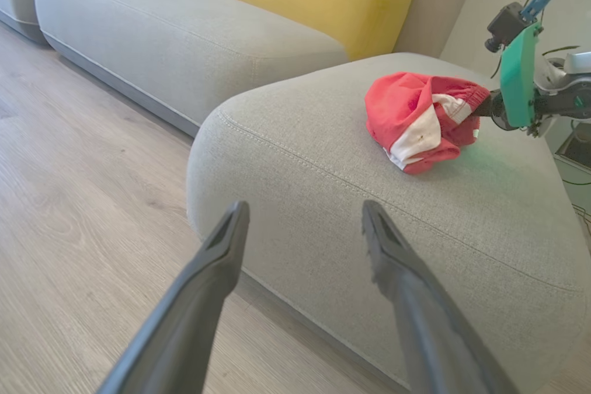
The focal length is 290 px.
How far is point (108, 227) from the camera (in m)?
0.574
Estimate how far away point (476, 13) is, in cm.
118.4
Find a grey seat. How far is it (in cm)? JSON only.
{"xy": [496, 219], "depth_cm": 29.7}
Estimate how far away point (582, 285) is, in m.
0.271
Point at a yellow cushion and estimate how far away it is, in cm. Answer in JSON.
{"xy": [315, 3], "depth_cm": 102.7}
